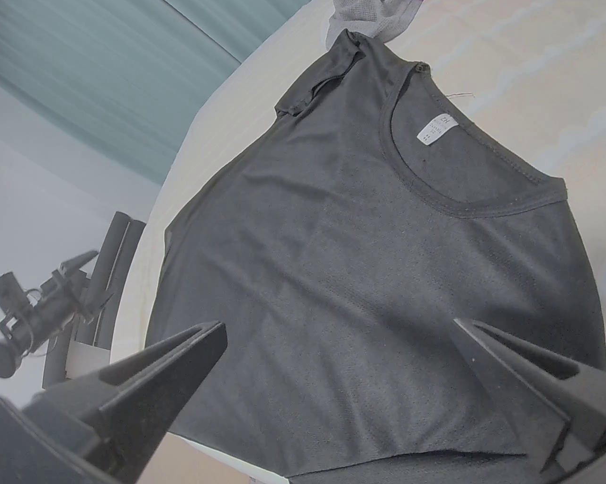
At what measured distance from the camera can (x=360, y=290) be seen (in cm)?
16.7

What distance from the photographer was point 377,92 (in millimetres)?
217

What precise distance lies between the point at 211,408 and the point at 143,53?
1983 mm

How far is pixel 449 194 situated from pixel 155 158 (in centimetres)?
260.8

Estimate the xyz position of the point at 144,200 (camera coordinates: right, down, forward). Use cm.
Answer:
(-165.1, -37.5, 231.3)

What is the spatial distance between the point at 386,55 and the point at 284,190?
0.19 meters

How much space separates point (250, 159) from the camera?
1.239 feet

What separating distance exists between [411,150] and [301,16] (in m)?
0.98

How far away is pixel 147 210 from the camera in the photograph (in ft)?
7.66

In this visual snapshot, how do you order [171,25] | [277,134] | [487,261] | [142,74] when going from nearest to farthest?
[487,261], [277,134], [171,25], [142,74]

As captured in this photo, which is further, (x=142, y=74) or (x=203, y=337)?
(x=142, y=74)

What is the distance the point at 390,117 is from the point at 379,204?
3.59 inches

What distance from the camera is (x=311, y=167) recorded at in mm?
251

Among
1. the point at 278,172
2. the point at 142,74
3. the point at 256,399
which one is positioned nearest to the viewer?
the point at 256,399

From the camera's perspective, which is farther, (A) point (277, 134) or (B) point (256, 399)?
(A) point (277, 134)

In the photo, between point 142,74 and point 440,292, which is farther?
point 142,74

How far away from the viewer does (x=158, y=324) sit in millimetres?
417

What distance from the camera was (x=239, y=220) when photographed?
32.4cm

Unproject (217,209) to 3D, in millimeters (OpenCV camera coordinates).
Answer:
(-139, -50, 391)

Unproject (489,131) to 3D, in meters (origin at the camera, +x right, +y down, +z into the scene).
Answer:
(0.131, -0.074, 0.131)

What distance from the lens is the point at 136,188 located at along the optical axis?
7.391ft

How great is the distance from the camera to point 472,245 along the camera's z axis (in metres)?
0.12

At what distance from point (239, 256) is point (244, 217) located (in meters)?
0.05
